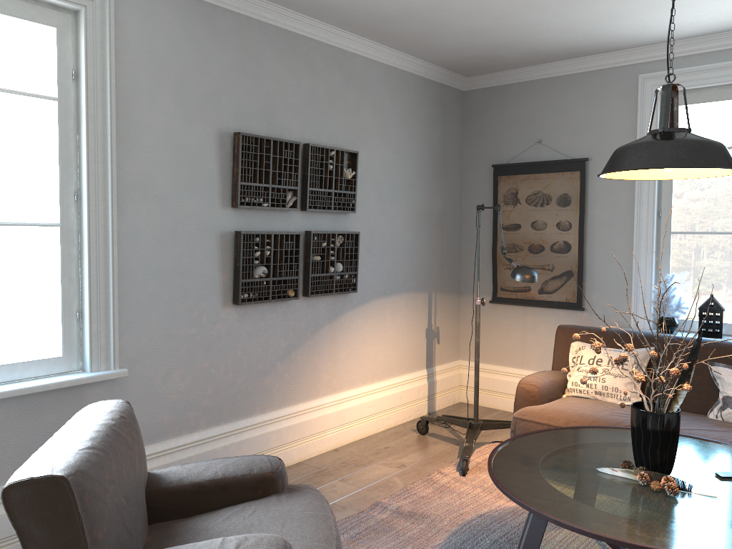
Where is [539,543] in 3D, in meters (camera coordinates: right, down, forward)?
(0.65, 1.02, 2.37)

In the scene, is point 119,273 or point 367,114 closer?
point 119,273

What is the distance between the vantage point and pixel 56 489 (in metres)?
1.65

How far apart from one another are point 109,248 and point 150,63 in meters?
0.94

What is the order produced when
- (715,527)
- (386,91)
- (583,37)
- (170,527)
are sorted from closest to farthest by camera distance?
(715,527)
(170,527)
(583,37)
(386,91)

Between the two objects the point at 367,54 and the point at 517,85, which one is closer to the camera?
the point at 367,54

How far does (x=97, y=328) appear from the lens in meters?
2.96

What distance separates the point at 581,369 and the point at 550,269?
113cm

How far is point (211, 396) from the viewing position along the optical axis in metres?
3.49

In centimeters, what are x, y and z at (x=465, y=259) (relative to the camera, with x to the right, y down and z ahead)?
(85, -9, 542)

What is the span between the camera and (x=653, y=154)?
225cm

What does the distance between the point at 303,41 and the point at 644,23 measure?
2.10 meters

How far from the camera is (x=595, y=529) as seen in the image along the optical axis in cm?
203

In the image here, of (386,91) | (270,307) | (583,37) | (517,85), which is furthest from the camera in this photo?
(517,85)

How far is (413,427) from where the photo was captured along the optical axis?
15.5 ft

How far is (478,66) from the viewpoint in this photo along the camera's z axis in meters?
4.92

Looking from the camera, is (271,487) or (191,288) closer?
(271,487)

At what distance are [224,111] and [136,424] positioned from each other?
1.84m

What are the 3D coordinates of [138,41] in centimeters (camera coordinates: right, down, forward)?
(-110, -111, 307)

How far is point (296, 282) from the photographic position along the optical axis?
153 inches

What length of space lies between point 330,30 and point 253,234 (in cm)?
144

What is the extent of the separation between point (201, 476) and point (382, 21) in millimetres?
2855

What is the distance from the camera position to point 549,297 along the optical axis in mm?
4912
